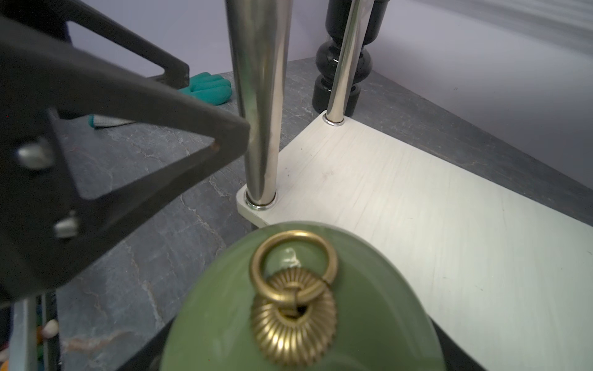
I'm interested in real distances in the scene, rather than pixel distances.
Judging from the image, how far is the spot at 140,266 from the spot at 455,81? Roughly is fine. 0.66 metres.
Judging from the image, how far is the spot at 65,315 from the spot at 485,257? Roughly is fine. 0.36 metres.
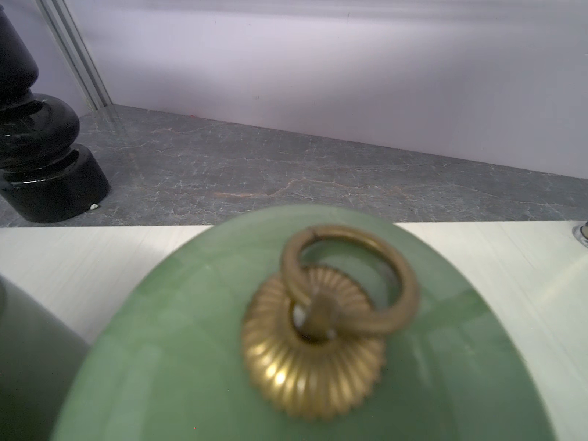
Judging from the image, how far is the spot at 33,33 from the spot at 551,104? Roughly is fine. 0.84 metres.
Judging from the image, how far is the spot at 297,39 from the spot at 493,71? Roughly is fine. 0.27 metres.
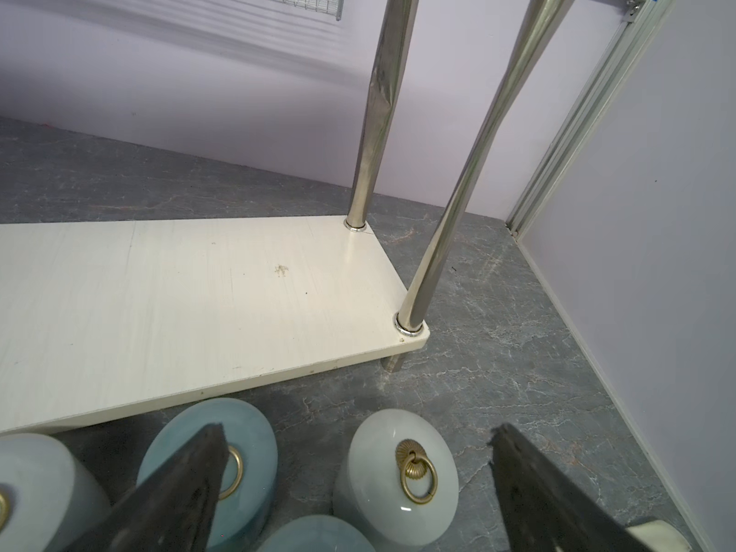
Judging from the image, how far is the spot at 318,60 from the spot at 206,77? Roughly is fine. 0.19 metres.
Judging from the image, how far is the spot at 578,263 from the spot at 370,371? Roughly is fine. 0.42 metres.
